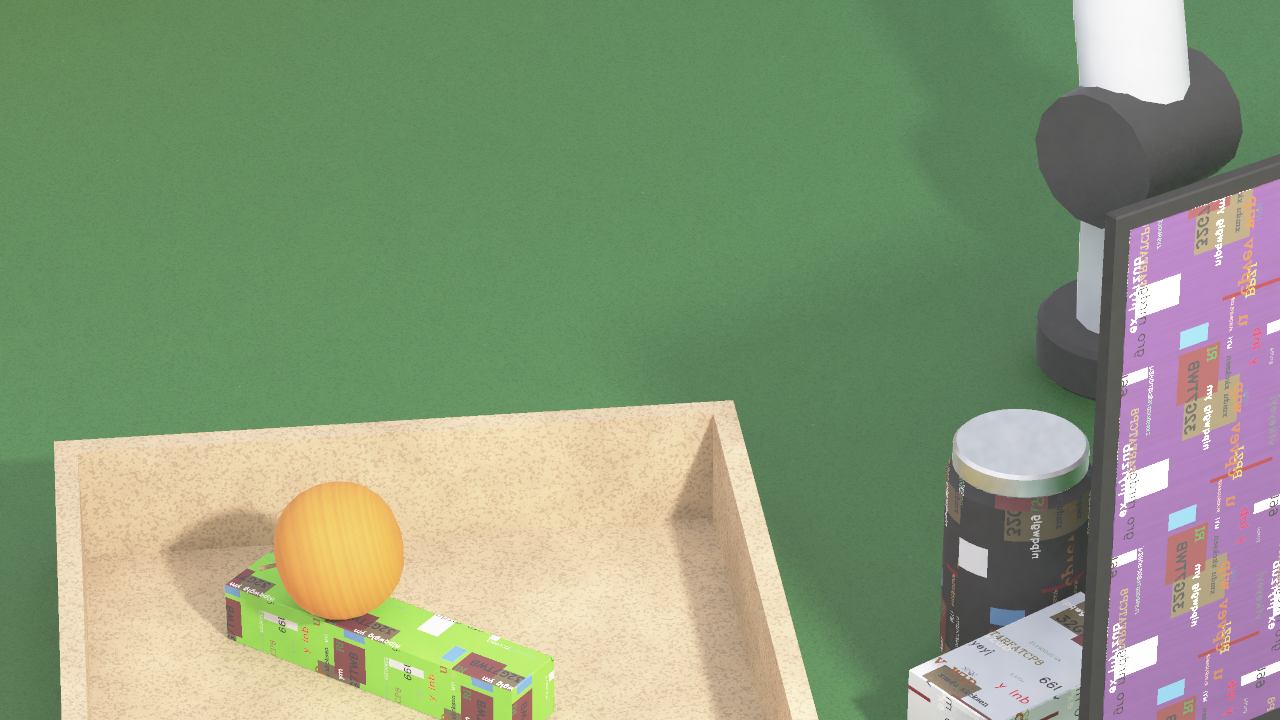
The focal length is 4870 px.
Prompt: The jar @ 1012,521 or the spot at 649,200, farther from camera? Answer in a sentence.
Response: The spot at 649,200 sits farther back.

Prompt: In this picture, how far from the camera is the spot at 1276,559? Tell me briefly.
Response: 2.49 m.

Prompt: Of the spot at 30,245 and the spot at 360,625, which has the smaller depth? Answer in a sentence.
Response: The spot at 360,625 is nearer the lens.

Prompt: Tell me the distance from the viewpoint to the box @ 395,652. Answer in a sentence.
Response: It's roughly 2.72 m from the lens.

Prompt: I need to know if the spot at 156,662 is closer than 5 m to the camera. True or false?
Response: True.

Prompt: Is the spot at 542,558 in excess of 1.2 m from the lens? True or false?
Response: True.

